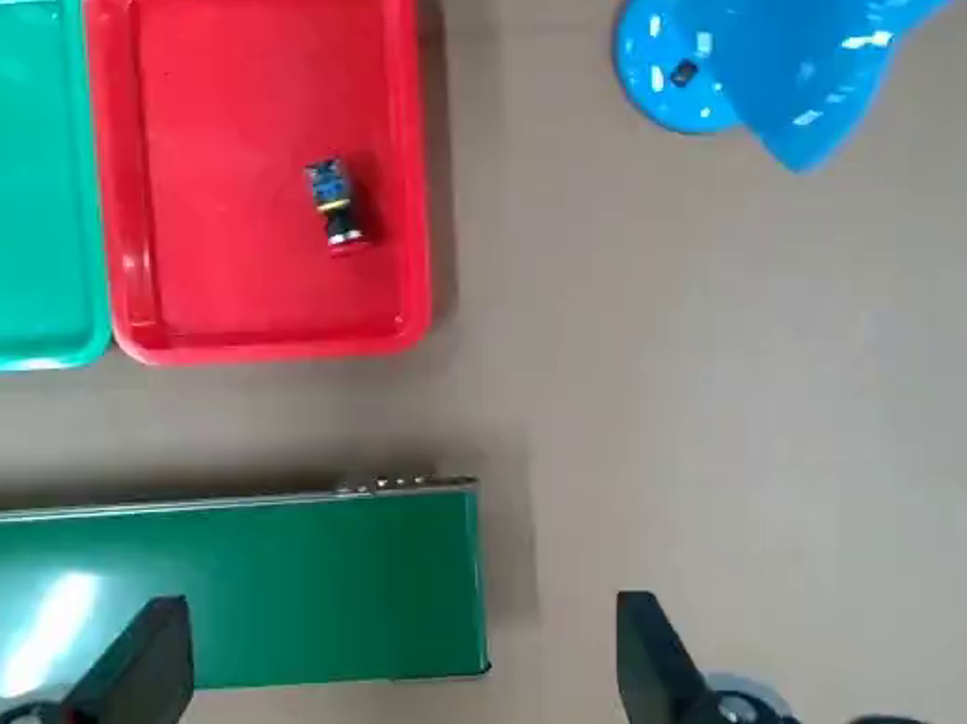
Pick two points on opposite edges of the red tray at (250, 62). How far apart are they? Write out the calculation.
True size ≈ 26.2 cm
Edge pixels: (99, 160), (422, 142)
Size in pixels = sqrt((422 - 99)^2 + (160 - 142)^2) = 324 px
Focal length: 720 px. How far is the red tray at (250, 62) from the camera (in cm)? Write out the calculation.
Distance = focal length * true size / size in pixels = 720 * 26.2 / 324 = 58.2 cm
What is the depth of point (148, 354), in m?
0.59
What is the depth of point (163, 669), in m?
0.13
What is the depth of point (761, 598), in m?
0.64
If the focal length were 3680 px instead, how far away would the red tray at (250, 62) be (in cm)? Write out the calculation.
Distance = focal length * true size / size in pixels = 3680 * 26.2 / 324 = 297.6 cm
